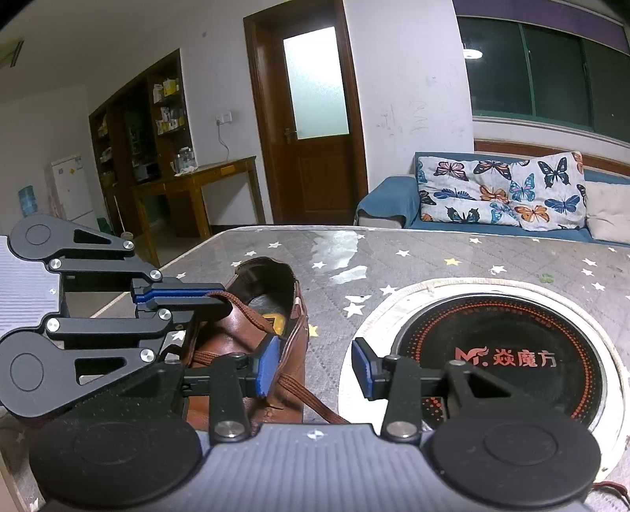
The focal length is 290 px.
Is pixel (311, 98) more distant from the camera than 0.89 meters?
Answer:
yes
Between pixel (304, 194) and the round induction cooker at (512, 355), what's the distance?
Answer:
I'd say 2.48 meters.
Which lies at the greater depth: pixel (467, 102) or the table at (394, 252)?
Answer:
That's pixel (467, 102).
How far is the table at (394, 252) to the brown shoelace at (244, 311)?
Answer:
That's roughly 0.35 meters.
For this photo, is pixel (368, 175) or the round induction cooker at (512, 355) closer to the camera?
Answer:
I'd say the round induction cooker at (512, 355).
Out of pixel (221, 60) and the brown shoelace at (244, 311), which is closer in?
Answer:
The brown shoelace at (244, 311) is nearer the lens.
Which has the larger distance to the camera, pixel (304, 194) or pixel (397, 437)?
Answer:
Pixel (304, 194), it's more distant.
the depth at pixel (188, 38)?
Answer:
Looks like 1.97 meters.
